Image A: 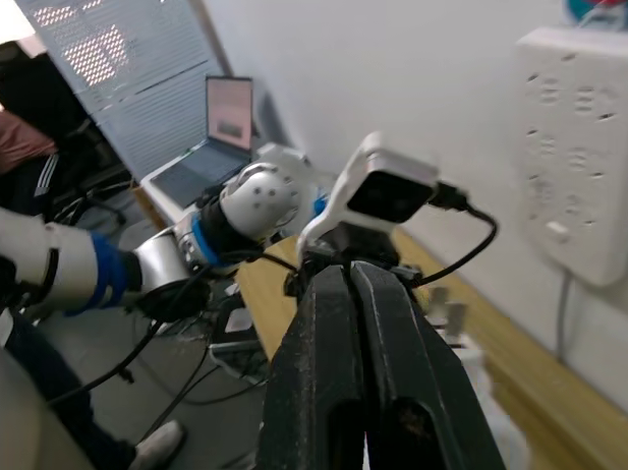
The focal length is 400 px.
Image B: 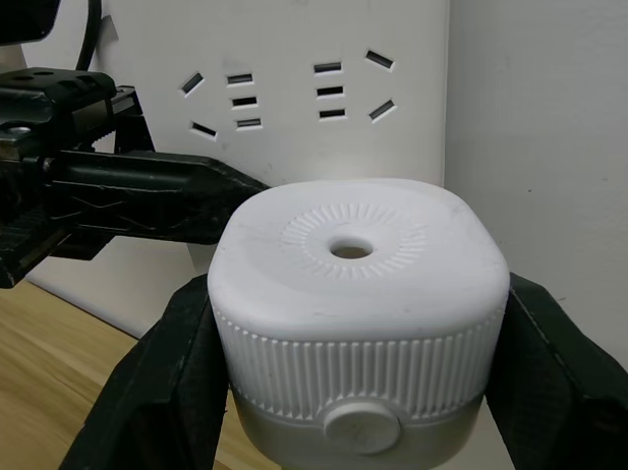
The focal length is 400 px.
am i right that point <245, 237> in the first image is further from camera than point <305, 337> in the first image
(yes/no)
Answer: yes
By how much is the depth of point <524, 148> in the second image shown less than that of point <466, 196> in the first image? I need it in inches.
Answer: 4 in
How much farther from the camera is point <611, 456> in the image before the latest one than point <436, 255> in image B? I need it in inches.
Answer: 11 in
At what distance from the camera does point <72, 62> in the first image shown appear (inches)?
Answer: 47 in
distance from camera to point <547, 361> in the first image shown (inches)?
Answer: 17 in
